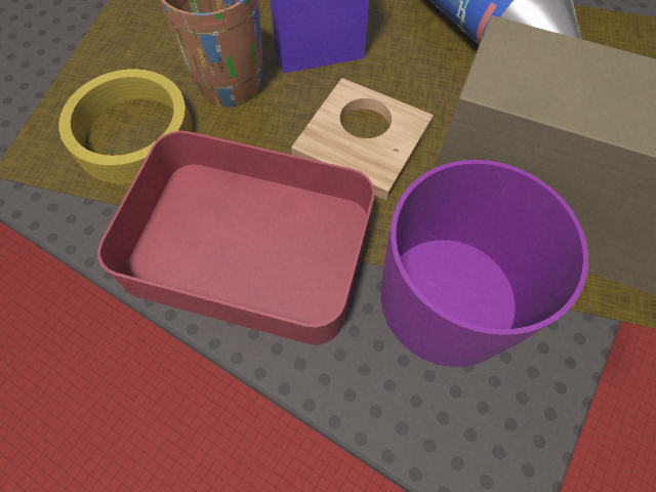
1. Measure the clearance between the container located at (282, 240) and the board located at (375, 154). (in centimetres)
1.2 cm.
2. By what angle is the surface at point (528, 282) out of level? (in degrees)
87°.
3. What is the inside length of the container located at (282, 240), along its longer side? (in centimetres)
15.2 cm.
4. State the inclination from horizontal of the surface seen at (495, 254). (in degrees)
85°.
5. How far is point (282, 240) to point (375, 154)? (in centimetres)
9.6 cm.
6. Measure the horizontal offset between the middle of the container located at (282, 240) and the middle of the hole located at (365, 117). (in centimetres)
13.5 cm.
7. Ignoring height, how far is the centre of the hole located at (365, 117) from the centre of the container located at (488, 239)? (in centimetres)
15.3 cm.
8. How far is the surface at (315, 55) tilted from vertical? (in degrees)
0°.
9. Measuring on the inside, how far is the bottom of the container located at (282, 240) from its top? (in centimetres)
3.7 cm.
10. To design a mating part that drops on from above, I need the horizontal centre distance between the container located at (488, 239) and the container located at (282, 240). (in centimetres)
14.2 cm.
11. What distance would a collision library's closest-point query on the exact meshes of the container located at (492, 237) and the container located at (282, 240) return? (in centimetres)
1.6 cm.
